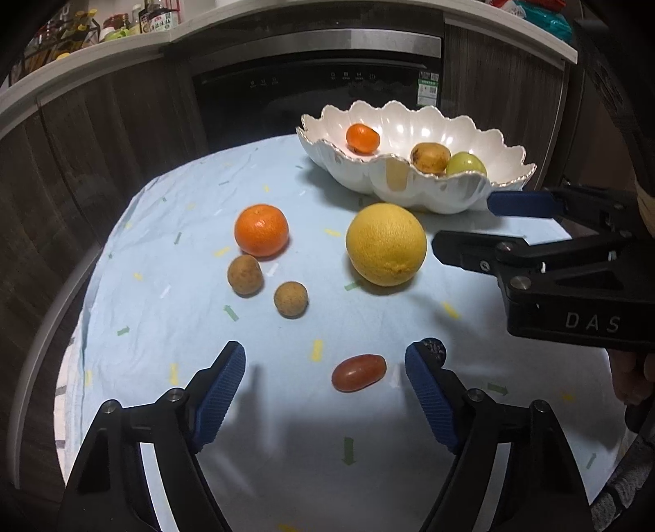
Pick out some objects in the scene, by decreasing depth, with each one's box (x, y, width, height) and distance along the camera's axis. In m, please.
green fruit: [445, 152, 42, 24], 0.213 m
white scalloped bowl: [296, 101, 240, 113], 0.174 m
brown longan: [227, 255, 37, 41], 0.166 m
brown longan: [274, 281, 34, 37], 0.155 m
large yellow citrus fruit: [346, 203, 81, 83], 0.145 m

